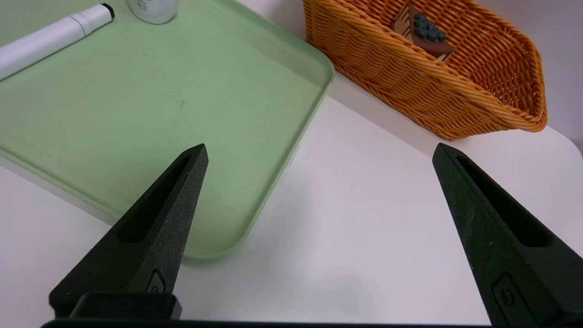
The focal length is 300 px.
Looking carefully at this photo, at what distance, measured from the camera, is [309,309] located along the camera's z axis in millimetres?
216

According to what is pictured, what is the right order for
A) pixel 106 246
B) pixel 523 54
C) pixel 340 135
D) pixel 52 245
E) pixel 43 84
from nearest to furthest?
pixel 106 246 < pixel 52 245 < pixel 43 84 < pixel 340 135 < pixel 523 54

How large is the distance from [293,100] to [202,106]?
0.093m

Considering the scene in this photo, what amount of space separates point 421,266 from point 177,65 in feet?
0.964

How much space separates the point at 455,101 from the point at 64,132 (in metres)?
0.348

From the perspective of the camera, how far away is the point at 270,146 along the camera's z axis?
27.3 cm

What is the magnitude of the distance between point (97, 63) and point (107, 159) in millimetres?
97

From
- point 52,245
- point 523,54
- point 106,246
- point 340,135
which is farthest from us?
point 523,54

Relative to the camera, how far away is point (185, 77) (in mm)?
278

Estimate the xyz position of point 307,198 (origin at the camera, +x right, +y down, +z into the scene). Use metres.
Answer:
(0.012, 0.028, 0.261)

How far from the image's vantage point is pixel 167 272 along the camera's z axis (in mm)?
80

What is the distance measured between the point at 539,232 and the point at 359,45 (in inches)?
10.63

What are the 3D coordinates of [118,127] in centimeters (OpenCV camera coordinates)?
(-13.9, -3.1, 23.3)

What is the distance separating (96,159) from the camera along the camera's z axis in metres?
0.216

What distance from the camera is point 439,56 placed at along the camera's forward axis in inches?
14.08

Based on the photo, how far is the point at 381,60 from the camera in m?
0.308

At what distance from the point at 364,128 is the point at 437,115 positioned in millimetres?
86

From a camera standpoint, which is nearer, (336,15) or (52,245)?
(52,245)

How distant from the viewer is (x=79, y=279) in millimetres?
61

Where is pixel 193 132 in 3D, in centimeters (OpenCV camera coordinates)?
(-8.6, -2.9, 25.3)

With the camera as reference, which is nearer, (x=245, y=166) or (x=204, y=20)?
(x=245, y=166)

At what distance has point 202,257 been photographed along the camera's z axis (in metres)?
0.202

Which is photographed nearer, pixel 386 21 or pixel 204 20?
pixel 204 20
